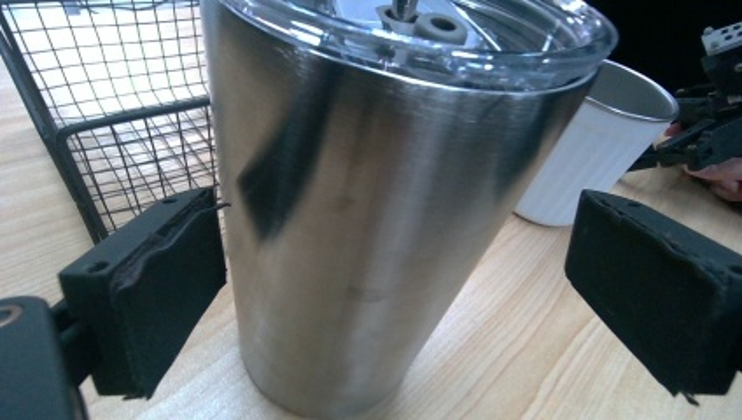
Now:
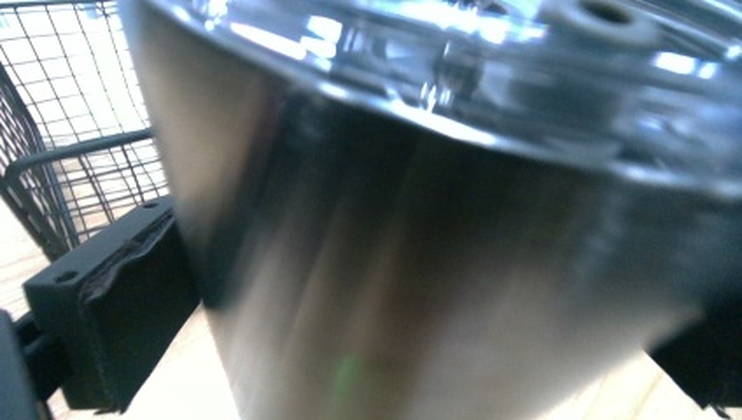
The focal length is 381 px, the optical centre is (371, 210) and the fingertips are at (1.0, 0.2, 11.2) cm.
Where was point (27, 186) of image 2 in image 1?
[73, 152]
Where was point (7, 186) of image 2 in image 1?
[59, 148]
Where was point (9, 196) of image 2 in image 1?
[61, 160]
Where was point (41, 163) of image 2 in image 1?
[84, 131]
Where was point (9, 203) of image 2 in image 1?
[60, 168]
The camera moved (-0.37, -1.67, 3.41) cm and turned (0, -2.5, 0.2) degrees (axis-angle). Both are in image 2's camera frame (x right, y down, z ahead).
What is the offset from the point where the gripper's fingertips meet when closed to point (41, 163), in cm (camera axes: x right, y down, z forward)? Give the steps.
Match in image 1: (84, 131)
Lens distortion: small
With the camera's turn undone = (84, 131) rotated by (0, 2.5, -0.2) degrees = (109, 134)
Disparity in x = 109 − 41 = 68 px
Pixels from centre = 109 − 371 = -262 px
Depth = (focal length × move right − pixels from centre × move ahead) ÷ disparity = (381 × (-0.37) − (-262) × 3.41) ÷ 68 = (-140.97 − (-893.42)) ÷ 68 = 752.45 ÷ 68 = 11.1 cm
Right of the camera = (x − centre x) × depth ÷ focal length = (41 − 371) × 11.1 ÷ 381 = -9.6 cm
Down from the camera = (y − centre y) × depth ÷ focal length = (163 − 210) × 11.1 ÷ 381 = -1.4 cm
From the fingertips = (right, down, depth) − fingertips = (-9.6, -1.4, 11.1) − (1.0, 0.2, 11.2) = (-10.6, -1.6, -0.1) cm
Between the fingers? no
